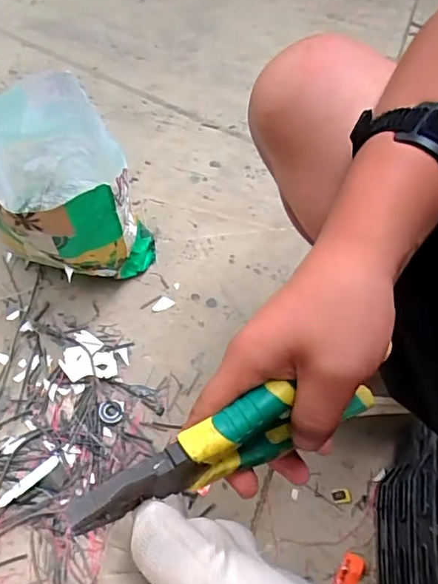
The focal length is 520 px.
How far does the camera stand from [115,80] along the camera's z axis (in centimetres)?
109.3

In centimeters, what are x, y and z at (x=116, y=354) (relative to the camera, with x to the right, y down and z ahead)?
(-15.6, 9.5, 77.2)

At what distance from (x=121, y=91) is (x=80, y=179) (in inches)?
11.99

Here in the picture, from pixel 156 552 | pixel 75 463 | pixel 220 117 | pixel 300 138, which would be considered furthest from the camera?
pixel 220 117

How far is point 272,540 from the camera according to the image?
0.659 meters

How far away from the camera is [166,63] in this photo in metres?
1.141

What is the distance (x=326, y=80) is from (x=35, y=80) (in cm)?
46.7

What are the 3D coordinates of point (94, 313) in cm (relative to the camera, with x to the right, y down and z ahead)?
(-20.0, 3.4, 81.2)

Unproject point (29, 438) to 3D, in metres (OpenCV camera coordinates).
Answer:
(-0.266, 0.206, 0.704)

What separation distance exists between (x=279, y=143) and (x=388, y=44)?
910mm

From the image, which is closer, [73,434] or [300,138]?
[300,138]

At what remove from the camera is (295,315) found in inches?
10.37

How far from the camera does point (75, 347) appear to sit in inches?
30.15

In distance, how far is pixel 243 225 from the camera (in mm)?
911

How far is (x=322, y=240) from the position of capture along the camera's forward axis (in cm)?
28.6

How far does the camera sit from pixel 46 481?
0.661 metres

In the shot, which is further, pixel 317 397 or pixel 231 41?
pixel 231 41

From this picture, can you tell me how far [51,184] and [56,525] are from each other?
544 mm

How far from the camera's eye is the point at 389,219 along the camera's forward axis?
11.03 inches

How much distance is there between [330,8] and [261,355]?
1245mm

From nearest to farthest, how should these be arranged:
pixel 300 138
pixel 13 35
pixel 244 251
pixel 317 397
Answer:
pixel 317 397 → pixel 300 138 → pixel 244 251 → pixel 13 35

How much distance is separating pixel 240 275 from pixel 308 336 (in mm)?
608

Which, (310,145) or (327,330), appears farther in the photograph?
(310,145)
